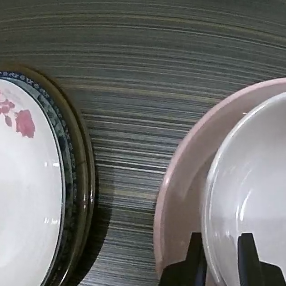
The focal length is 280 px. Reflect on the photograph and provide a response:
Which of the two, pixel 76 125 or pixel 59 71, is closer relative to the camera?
pixel 76 125

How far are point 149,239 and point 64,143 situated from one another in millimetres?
76

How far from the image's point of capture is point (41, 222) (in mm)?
164

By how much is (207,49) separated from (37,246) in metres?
0.180

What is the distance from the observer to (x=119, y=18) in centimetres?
21.7

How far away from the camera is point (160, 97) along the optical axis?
0.192 m

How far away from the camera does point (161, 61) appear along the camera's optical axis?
20.1 cm

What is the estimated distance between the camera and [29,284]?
14.8 cm

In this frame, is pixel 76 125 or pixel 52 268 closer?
pixel 52 268

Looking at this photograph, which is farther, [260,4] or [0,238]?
[260,4]

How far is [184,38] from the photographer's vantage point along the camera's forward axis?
0.205 m

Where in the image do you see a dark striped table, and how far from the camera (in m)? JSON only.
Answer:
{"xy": [226, 43], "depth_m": 0.201}

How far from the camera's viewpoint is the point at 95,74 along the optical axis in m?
0.203

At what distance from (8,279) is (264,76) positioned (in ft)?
0.752

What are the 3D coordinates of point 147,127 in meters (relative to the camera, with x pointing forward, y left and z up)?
(0.187, -0.003, 0.010)

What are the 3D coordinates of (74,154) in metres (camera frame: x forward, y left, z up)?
(0.162, 0.041, -0.006)

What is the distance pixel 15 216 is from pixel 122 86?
0.377ft

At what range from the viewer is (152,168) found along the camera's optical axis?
179 mm
